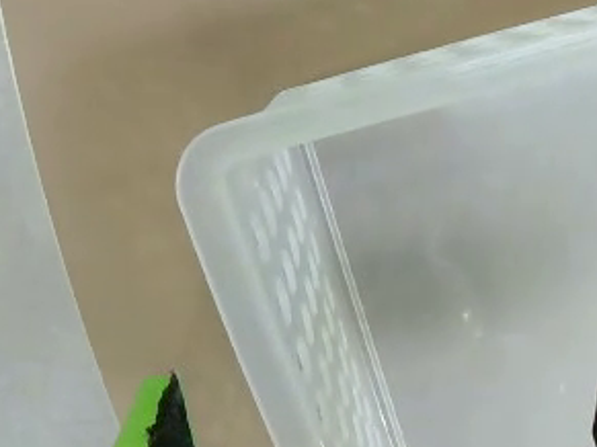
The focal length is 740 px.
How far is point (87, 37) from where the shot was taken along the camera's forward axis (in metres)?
0.172

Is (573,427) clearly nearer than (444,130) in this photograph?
No

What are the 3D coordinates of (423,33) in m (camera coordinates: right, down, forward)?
(0.030, -0.045, 0.172)

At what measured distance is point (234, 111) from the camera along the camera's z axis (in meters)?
0.179

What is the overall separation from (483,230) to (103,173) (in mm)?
98

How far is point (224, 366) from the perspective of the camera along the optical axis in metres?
0.203

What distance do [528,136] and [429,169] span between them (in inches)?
1.04

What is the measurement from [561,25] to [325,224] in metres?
0.075

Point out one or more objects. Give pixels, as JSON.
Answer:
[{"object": "basket", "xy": [306, 273]}]

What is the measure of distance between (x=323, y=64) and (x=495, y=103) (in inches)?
1.71

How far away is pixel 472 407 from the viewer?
207 millimetres

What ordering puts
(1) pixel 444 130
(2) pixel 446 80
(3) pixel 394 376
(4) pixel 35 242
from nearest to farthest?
1. (2) pixel 446 80
2. (1) pixel 444 130
3. (3) pixel 394 376
4. (4) pixel 35 242

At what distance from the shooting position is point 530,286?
194 mm

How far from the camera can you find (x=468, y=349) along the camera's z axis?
7.88 inches

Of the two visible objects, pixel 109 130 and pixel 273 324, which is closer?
pixel 273 324

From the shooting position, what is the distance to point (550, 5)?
168mm

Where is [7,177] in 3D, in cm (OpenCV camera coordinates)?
(-44.1, -6.3, 106.6)

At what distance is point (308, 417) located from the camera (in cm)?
12.7
